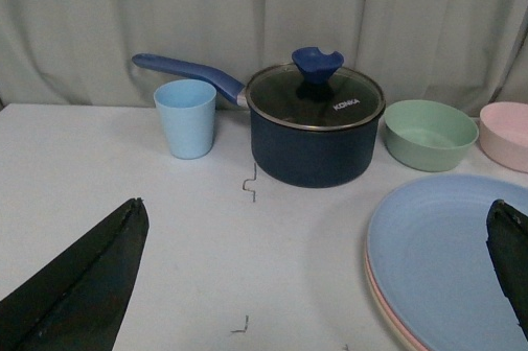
[INFO] the light blue plate at pixel 432,267 approach depth from the fingertips: 188 millimeters
[INFO] end effector lateral offset to the light blue plate at pixel 432,267: right: 143 millimeters
[INFO] the light blue plate at pixel 432,267 height off gripper centerline, wrist view: down: 250 millimeters
